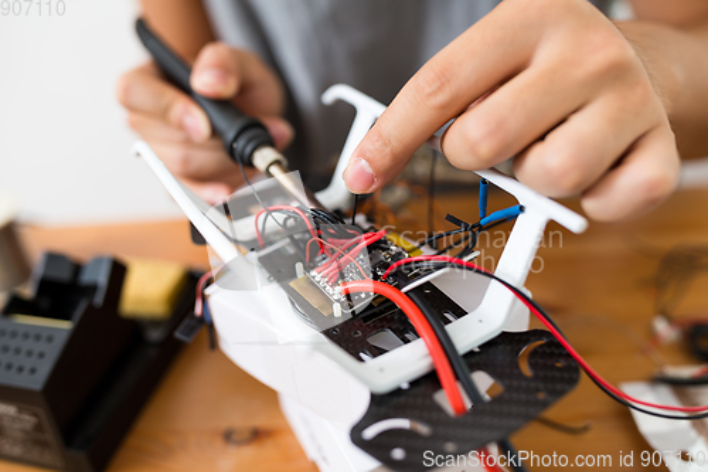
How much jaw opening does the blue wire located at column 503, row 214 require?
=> 4 millimeters
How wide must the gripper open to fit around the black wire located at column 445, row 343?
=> 4 millimeters
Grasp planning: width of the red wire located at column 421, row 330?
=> 5 millimeters
